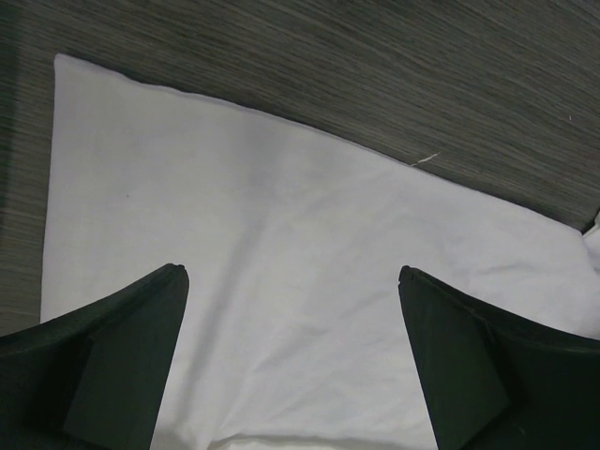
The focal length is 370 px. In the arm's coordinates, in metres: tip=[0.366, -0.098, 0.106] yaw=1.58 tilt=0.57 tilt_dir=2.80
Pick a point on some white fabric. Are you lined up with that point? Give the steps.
White fabric: pixel (292, 225)
Spot straight below the gripper: (262, 207)
Offset right in the image ≈ 0.020 m
Offset up in the image ≈ -0.014 m
Image right, in the arm's axes = (cos(yaw), sin(yaw)) = (cos(1.58), sin(1.58)) = (-0.009, 1.000)
Image up, in the arm's axes = (-sin(yaw), cos(yaw)) = (-1.000, -0.009)
Move = offset right × image right + offset up × image up = 0.020 × (-0.009, 1.000) + (-0.014) × (-1.000, -0.009) = (0.014, 0.020) m
Target = tip + move = (0.366, -0.098) + (0.014, 0.020) = (0.380, -0.078) m
Length of the move = √(0.014² + 0.020²) = 0.024 m
Lined up (within 0.02 m)? 0.024 ≥ 0.02, so no
